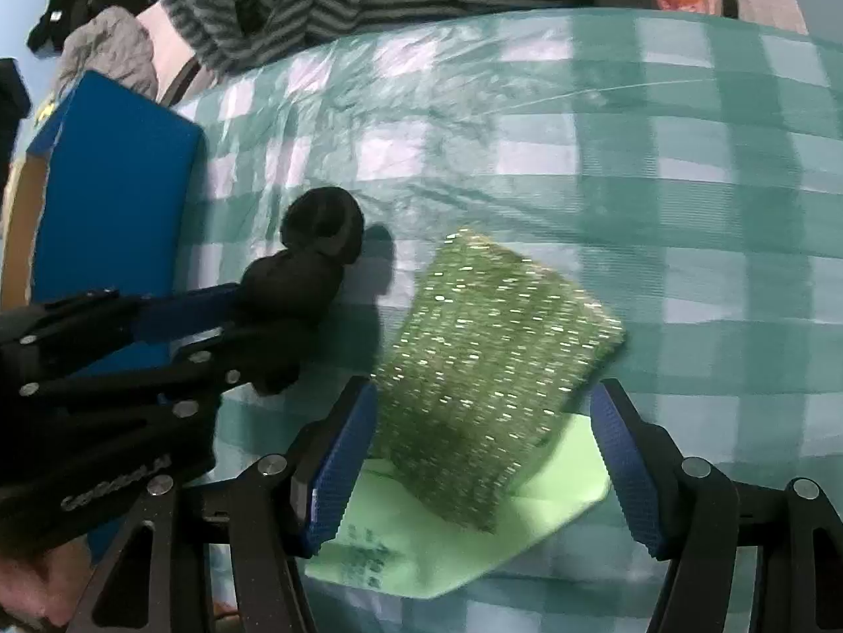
<question>Locate a glittery woven cover and estimate the distance from the camera (mm).</question>
<answer><493, 365>, 147mm</answer>
<question>From the camera, how far is the flat pale green sheet @ <447, 550>? Measure in mm. No need to be exact. Number only.</question>
<answer>154</answer>
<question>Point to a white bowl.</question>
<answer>no white bowl visible</answer>
